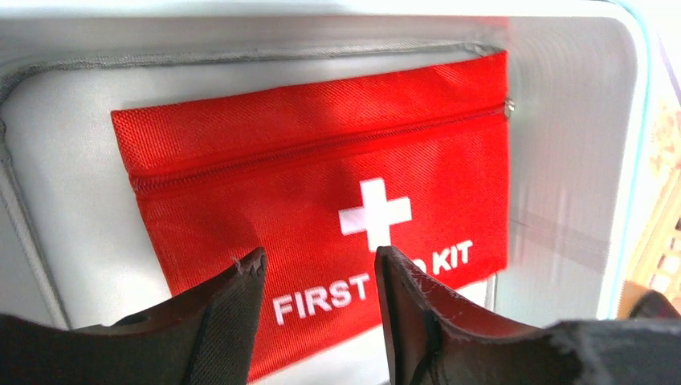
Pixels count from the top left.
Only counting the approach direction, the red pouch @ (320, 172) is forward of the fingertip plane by 3.0 cm.
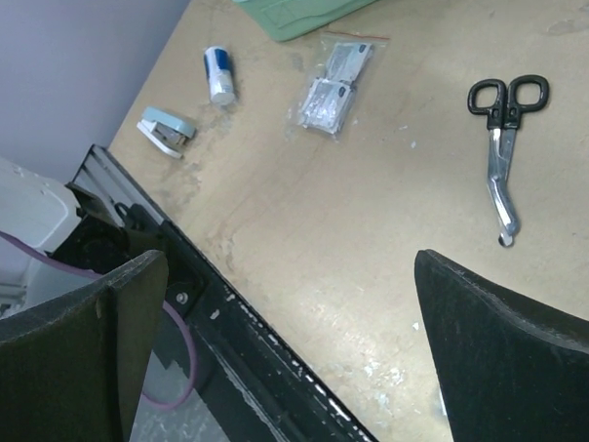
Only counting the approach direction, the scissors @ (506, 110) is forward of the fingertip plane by 20.7 cm.
